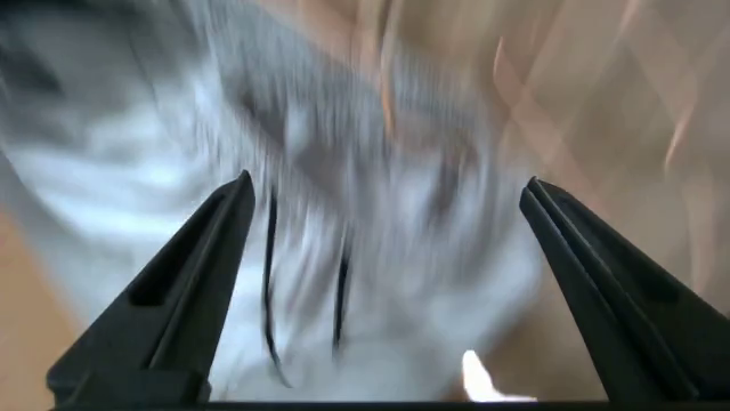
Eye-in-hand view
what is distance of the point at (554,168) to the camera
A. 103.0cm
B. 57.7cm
B
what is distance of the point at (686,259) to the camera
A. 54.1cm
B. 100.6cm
A
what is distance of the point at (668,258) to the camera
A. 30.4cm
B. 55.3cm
B
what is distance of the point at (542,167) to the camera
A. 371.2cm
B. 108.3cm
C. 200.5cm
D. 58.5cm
D
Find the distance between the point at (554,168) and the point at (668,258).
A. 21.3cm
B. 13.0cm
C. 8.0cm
A
